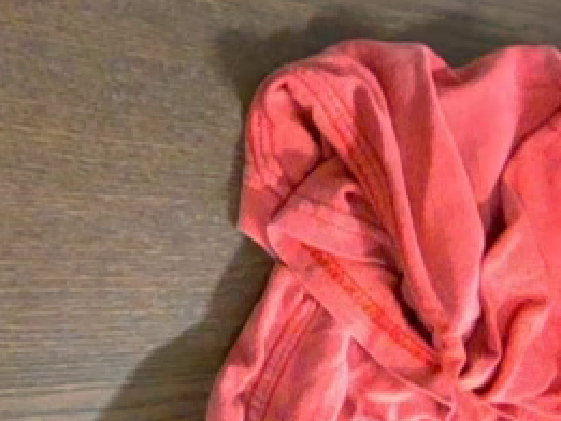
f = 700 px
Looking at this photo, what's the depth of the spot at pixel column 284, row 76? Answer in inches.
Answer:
Its depth is about 10 inches.
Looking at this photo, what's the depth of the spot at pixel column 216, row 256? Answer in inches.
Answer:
Its depth is about 10 inches.
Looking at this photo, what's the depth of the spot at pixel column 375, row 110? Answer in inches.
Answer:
Its depth is about 10 inches.
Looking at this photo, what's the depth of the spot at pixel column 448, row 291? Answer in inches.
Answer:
Its depth is about 10 inches.
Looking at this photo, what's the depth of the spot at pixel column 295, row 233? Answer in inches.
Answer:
Its depth is about 9 inches.
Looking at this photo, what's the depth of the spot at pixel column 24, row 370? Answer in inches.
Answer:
Its depth is about 8 inches.
